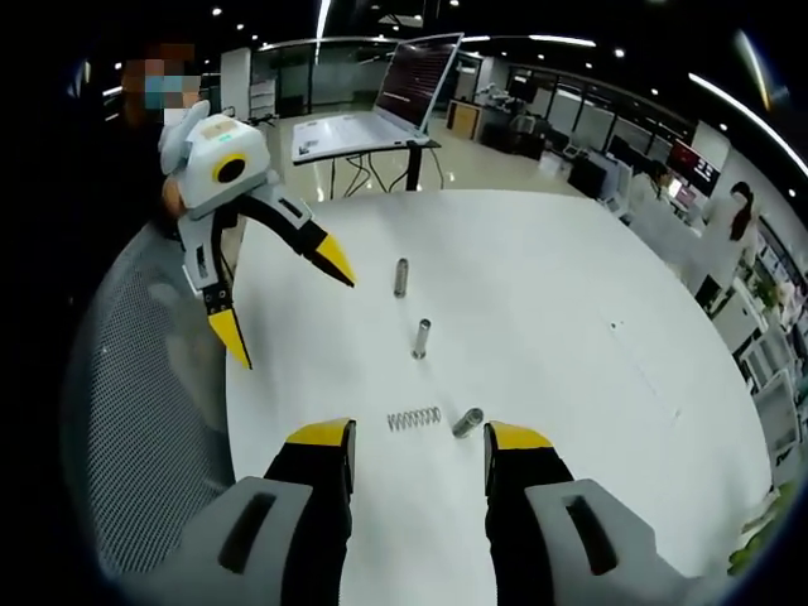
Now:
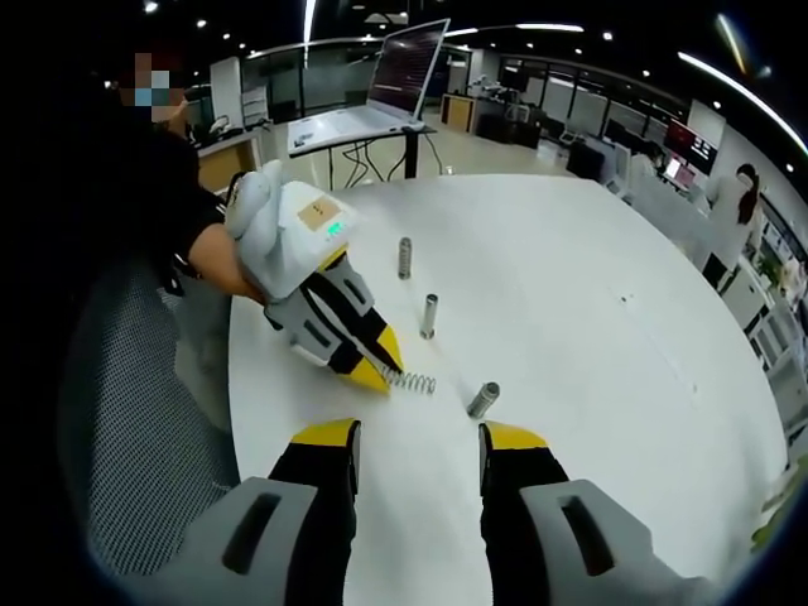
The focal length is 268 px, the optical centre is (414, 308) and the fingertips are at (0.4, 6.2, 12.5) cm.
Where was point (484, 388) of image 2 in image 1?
[468, 413]
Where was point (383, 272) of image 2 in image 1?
[379, 286]
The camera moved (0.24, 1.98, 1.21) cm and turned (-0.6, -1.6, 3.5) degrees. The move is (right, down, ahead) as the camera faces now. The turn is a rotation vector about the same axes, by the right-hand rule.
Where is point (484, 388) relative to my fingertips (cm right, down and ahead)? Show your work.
Match in image 1: (468, 413)
Lens distortion: too large to triangulate
Estimated depth: about 20.5 cm
Right of the camera: about 5.6 cm
Down from the camera: about 6.4 cm
From the fingertips = (right, down, depth) - fingertips = (5.6, 6.4, 20.5) - (0.4, 6.2, 12.5) = (5.2, 0.2, 8.0) cm
Between the fingers? no
